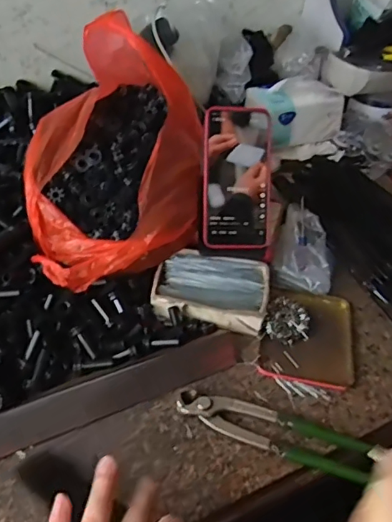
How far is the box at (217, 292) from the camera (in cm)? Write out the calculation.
Edge pixels: (154, 280), (269, 302)
True size parallel to the image plane: about 13.5 cm
Size in the image = sqrt((269 - 154)^2 + (302 - 280)^2) = 117 px
Focal length: about 500 px
Distance from the camera = focal length * true size / size in the image = 500 * 13.5 / 117 = 57.7 cm
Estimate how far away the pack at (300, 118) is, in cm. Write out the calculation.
Edge pixels: (244, 103), (344, 103)
True size parallel to the image plane: about 16.7 cm
Size in the image = 344 - 244 = 100 px
Distance from the camera = focal length * true size / size in the image = 500 * 16.7 / 100 = 83.5 cm
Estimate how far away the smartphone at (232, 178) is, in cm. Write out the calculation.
Edge pixels: (239, 107), (234, 252)
True size parallel to the image plane: about 17.0 cm
Size in the image = sqrt((239 - 234)^2 + (252 - 107)^2) = 145 px
Distance from the camera = focal length * true size / size in the image = 500 * 17.0 / 145 = 58.6 cm
